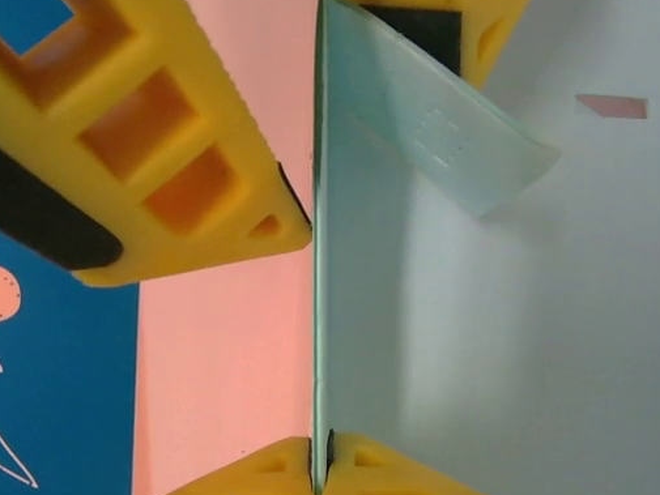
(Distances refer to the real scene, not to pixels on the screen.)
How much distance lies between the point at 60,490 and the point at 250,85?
307 mm

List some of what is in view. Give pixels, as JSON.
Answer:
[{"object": "box", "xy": [522, 351]}]

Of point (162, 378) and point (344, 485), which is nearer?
point (344, 485)

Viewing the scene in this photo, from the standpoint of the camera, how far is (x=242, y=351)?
1.228ft

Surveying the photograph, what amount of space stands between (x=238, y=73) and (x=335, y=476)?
0.331 metres

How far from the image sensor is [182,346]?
35.8 centimetres

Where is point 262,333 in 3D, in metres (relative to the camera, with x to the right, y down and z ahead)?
(-0.051, 0.064, 0.379)

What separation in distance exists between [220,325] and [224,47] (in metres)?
0.194

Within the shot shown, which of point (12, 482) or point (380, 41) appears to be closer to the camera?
point (380, 41)

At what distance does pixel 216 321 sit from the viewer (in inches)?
14.39

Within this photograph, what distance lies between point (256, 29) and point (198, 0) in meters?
0.042

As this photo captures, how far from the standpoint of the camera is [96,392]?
337 mm

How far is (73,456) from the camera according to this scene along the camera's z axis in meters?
0.334

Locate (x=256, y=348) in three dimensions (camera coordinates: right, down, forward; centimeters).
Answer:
(-5.5, 7.5, 37.8)

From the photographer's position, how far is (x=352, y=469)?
0.246 feet

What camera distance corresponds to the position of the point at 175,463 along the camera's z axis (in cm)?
36.1

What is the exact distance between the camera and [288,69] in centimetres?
36.9

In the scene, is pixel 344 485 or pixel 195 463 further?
pixel 195 463
